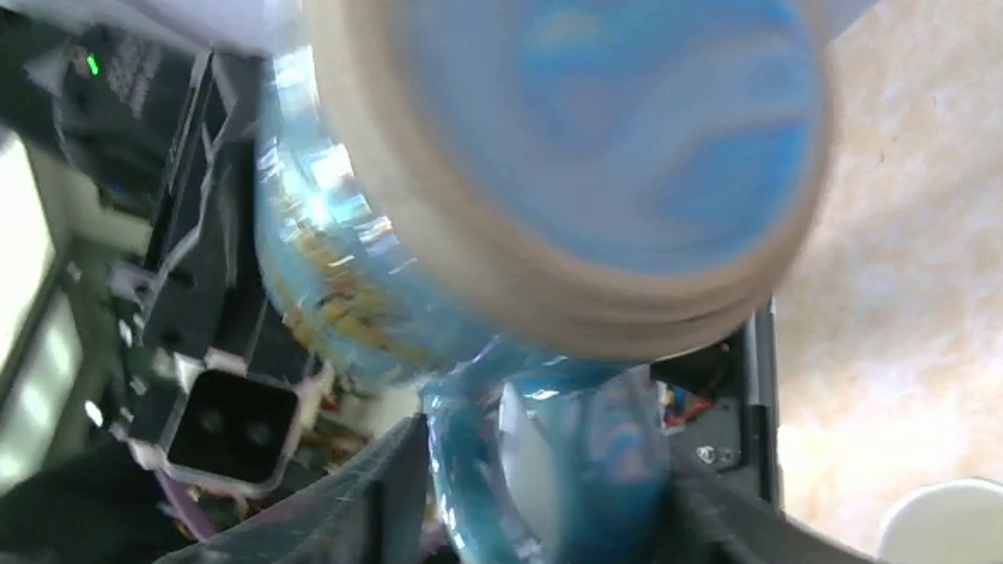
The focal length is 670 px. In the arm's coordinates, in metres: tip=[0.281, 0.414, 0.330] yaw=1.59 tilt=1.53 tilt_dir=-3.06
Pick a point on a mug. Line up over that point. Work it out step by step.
Mug: pixel (544, 137)
Where the gripper would land: right of the picture
Error right in the picture ≈ 0.072 m (measured in the arm's xy plane; from this camera angle, the point appears left of the landing spot)
Error up in the picture ≈ -0.003 m
Picture right, in the arm's axes = (cos(yaw), sin(yaw)) = (cos(1.59), sin(1.59)) = (-0.019, 1.000)
Picture up, in the arm's axes = (-sin(yaw), cos(yaw)) = (-1.000, -0.019)
Move = error right × picture right + error up × picture up = 0.072 × (-0.019, 1.000) + (-0.003) × (-1.000, -0.019) = (0.002, 0.072) m
Goal = tip + move = (0.281, 0.414) + (0.002, 0.072) = (0.283, 0.486) m
Distance to move = √(0.002² + 0.072²) = 0.072 m
Lined up before moving (within 0.02 m)? 0.072 ≥ 0.02, so no
